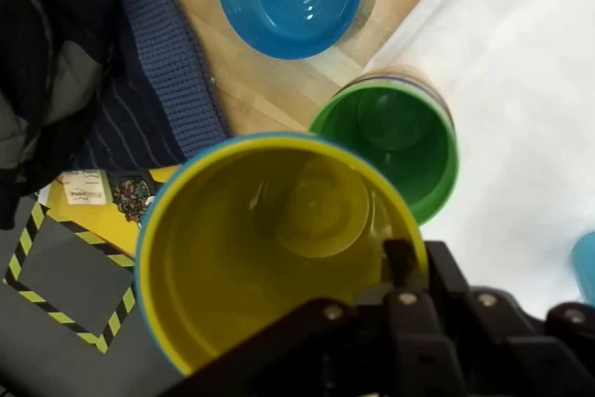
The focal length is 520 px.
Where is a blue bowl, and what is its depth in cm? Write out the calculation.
Position in the image: (289, 4)
Endpoints: (224, 13), (355, 13)
Apparent size = 355 − 224 = 131 px
Actual size ≈ 11.4 cm
Distance = focal length × actual size ÷ apparent size = 520 × 11.4 ÷ 131 = 45.3 cm
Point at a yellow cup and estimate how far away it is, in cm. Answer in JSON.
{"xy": [273, 217], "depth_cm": 24.1}
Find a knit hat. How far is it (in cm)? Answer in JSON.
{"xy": [160, 121], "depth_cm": 50.5}
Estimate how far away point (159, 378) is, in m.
2.140
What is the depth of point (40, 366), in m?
2.301
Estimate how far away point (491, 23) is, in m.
0.437
